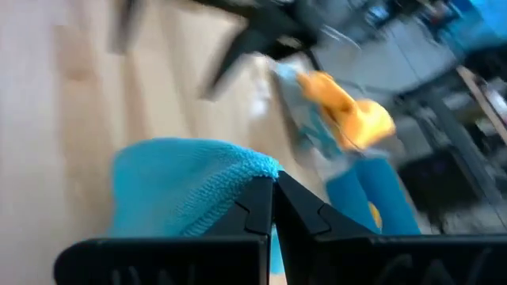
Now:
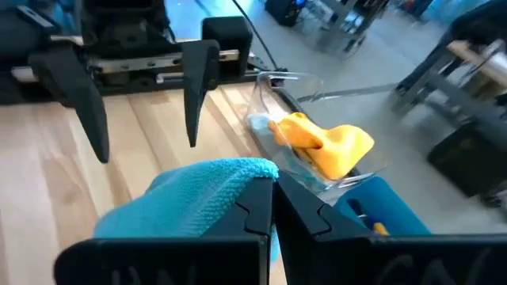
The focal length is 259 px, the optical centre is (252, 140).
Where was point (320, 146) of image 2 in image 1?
[350, 110]
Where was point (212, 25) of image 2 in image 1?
moved
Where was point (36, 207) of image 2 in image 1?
[39, 74]
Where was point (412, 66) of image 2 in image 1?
[414, 78]
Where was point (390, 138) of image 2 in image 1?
hidden
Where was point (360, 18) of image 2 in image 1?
[385, 14]
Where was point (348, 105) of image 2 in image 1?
hidden
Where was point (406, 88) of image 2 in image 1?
[402, 97]
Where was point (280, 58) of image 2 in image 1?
hidden
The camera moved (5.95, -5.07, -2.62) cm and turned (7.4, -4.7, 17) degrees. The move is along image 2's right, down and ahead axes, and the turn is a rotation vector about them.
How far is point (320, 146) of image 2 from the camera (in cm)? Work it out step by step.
Match in image 1: (350, 110)
Lens distortion: small
With the camera's turn undone = (350, 110) rotated by (-7.4, 4.7, -17) degrees = (365, 112)
Parallax in x = 365 - 320 = 45 px
Pixels from centre = 365 - 252 = 113 px
Depth = (focal length * move right - pixels from centre * move ahead) / parallax = (259 * 5.95 - 113 * (-2.62)) / 45 = (1541.05 - (-296.06)) / 45 = 1837.11 / 45 = 40.8 cm
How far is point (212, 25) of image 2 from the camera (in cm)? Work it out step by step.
Match in image 1: it moved, so can't triangulate
Estimated depth ~ 20.3 cm
